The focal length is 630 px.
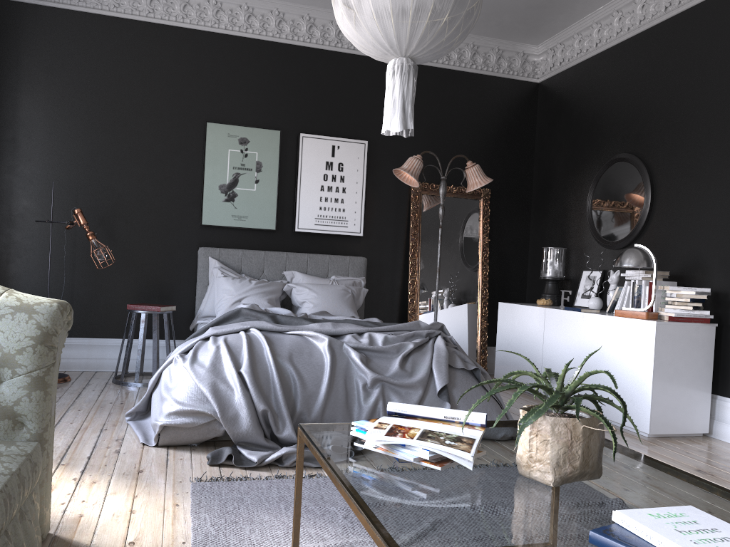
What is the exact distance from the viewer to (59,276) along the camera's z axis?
6.19 metres

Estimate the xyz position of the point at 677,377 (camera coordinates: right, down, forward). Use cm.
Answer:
(234, 68, 474)

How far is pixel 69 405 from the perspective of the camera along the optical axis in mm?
4785

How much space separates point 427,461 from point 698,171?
450 centimetres

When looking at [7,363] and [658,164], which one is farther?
[658,164]

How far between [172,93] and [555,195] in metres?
4.28

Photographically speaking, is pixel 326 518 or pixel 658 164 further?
pixel 658 164

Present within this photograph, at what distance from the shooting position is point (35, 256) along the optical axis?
20.1ft

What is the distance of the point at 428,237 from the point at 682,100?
2869 mm

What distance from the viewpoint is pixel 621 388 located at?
4.99 m

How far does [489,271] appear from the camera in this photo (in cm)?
751

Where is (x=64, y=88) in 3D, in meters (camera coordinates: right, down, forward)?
(-2.92, -1.92, 6.14)

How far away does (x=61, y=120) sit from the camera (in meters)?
6.15

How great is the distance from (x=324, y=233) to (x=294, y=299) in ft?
3.08

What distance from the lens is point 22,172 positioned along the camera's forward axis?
6.07 meters

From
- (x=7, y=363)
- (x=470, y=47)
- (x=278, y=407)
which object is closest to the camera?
(x=7, y=363)

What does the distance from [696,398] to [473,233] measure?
3.20m

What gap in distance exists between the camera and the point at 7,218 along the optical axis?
6046 millimetres

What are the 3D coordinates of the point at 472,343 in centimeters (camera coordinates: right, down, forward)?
(124, 66, 728)

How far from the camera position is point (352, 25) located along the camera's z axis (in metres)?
3.16

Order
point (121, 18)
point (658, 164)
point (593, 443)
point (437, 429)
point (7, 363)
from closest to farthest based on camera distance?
point (593, 443) → point (437, 429) → point (7, 363) → point (658, 164) → point (121, 18)

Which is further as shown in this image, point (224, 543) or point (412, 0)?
point (412, 0)

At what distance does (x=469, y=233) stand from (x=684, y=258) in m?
2.55
